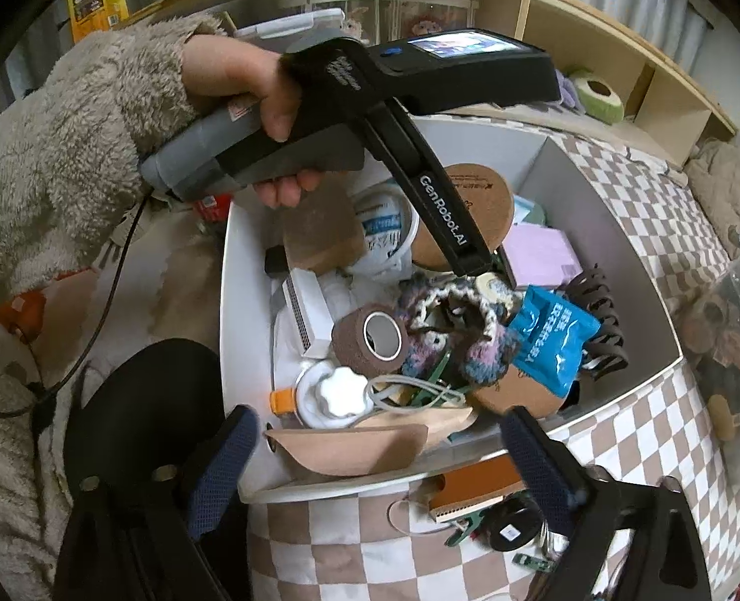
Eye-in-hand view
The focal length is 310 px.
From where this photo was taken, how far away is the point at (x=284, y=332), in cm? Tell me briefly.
In this image, the depth of the point at (x=284, y=332) is roughly 21.7 cm.
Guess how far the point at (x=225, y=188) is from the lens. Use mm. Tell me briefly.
The z-distance from the camera to the point at (x=225, y=188) is 152 mm.
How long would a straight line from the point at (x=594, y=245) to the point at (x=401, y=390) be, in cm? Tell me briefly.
distance from the point at (x=594, y=245) to the point at (x=401, y=390) is roughly 22.7 cm
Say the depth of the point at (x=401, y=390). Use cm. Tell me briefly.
The point at (x=401, y=390) is at a depth of 19.9 cm.
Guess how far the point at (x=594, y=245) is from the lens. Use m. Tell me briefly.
The z-distance from the camera to the point at (x=594, y=245) is 0.232 m.
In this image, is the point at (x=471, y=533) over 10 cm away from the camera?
yes
